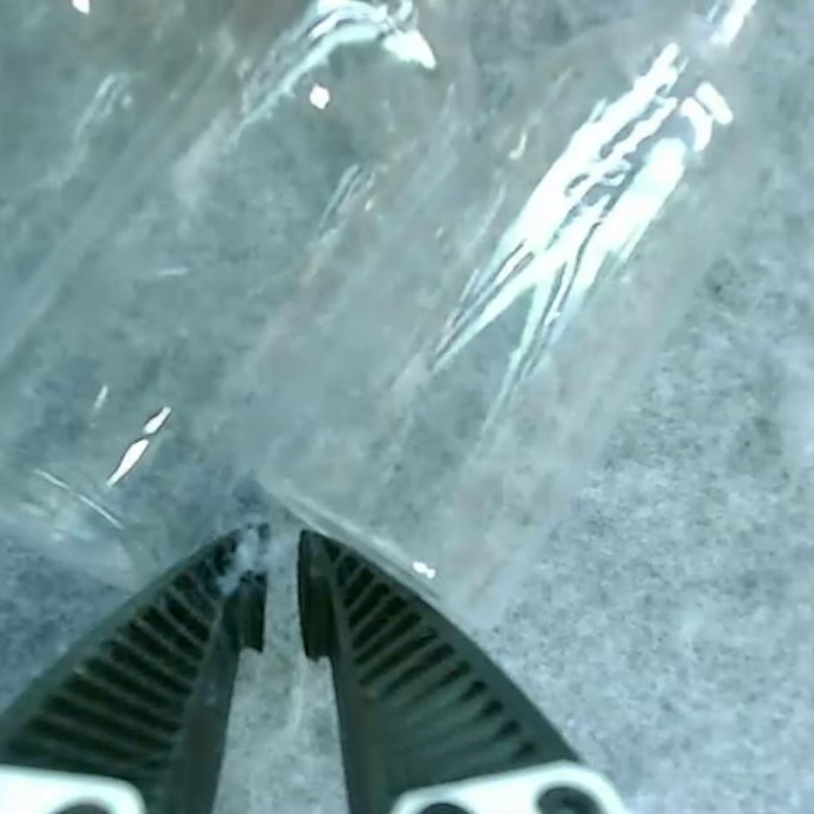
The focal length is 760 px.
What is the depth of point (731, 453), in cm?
14.3
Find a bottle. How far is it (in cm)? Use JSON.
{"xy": [479, 321], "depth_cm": 13.9}
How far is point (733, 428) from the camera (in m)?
0.143
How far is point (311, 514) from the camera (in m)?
0.132
